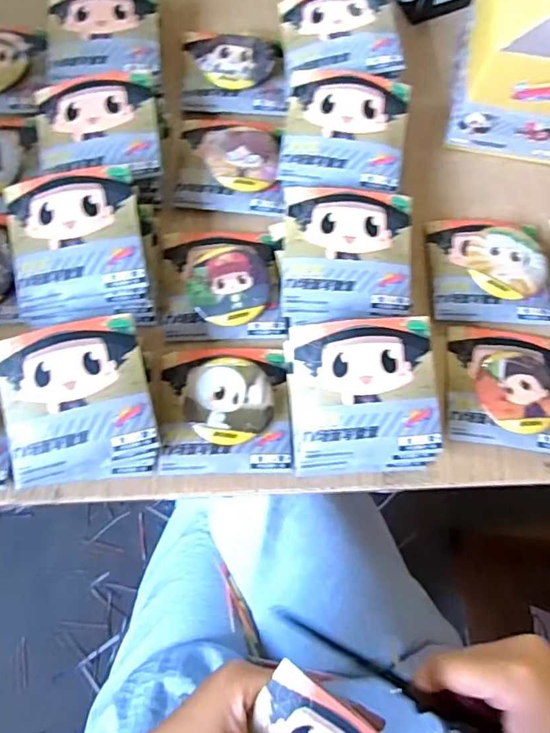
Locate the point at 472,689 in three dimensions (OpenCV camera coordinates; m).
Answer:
(0.102, 0.168, 0.277)

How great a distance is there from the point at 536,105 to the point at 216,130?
22.8cm

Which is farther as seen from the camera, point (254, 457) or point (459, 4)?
point (459, 4)

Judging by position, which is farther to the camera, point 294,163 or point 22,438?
point 294,163

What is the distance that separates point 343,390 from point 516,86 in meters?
0.24

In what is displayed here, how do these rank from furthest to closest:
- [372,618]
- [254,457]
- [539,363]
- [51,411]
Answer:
[372,618]
[539,363]
[254,457]
[51,411]

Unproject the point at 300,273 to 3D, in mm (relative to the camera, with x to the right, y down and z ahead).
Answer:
(16, -60, 339)

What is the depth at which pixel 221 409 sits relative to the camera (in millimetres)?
329

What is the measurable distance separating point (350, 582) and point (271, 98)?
15.26 inches

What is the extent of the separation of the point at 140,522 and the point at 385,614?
68.2 centimetres

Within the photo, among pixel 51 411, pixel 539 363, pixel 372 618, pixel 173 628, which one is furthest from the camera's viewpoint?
pixel 173 628

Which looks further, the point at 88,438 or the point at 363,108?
the point at 363,108

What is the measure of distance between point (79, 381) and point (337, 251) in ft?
0.59

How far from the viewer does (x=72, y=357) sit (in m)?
0.30

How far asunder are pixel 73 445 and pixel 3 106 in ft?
0.93

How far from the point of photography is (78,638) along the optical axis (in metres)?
0.93

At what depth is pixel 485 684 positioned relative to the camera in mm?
274

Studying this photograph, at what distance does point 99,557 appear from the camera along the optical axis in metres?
0.97

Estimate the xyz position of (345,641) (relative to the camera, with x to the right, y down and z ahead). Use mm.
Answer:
(54, 213, 407)

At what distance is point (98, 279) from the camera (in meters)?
0.33

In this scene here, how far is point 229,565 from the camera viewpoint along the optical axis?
466 millimetres

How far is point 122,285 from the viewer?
330mm

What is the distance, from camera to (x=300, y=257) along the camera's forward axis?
341 millimetres
